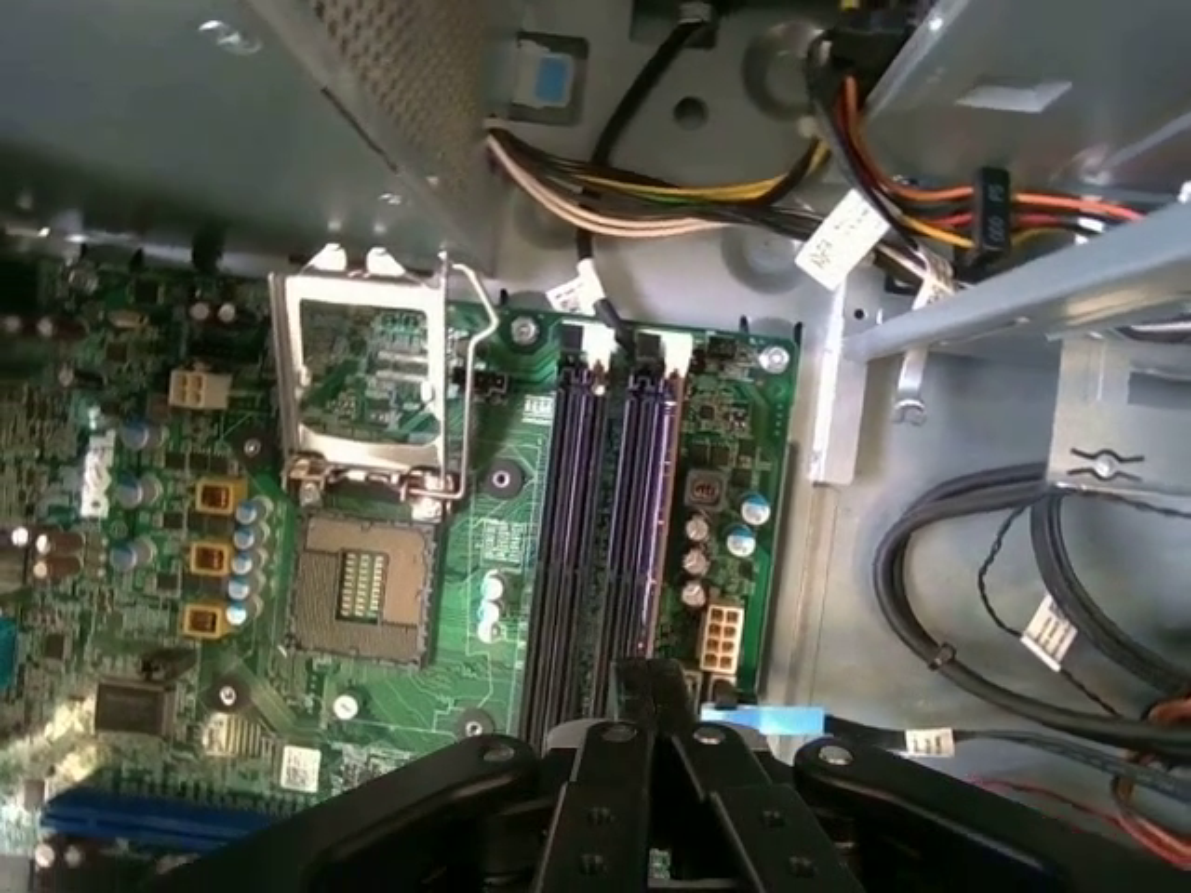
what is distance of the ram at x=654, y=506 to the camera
The ram at x=654, y=506 sits about 19.9 cm away.
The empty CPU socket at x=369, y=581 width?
It measures about 4.0 cm.
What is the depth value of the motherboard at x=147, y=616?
About 22.1 cm from the camera.
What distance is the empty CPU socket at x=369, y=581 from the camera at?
About 21.7 cm.
